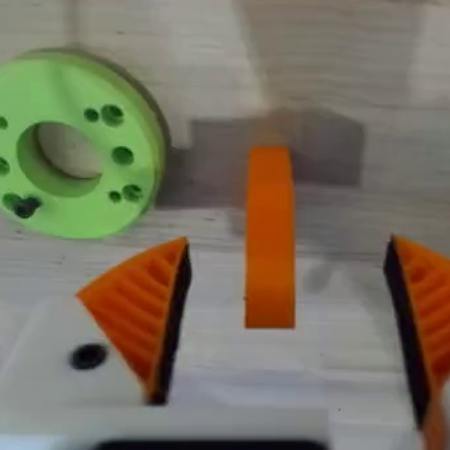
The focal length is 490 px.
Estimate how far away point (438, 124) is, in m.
0.238
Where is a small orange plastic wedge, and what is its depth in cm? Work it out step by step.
Position in the image: (270, 205)
Edge pixels: (246, 238), (294, 238)
Size in the image = 294 - 246 = 48 px
Actual size ≈ 1.9 cm
Distance from the camera = focal length * actual size / size in the image = 490 * 1.9 / 48 = 19.4 cm
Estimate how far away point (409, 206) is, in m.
0.262
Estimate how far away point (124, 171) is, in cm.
22.4
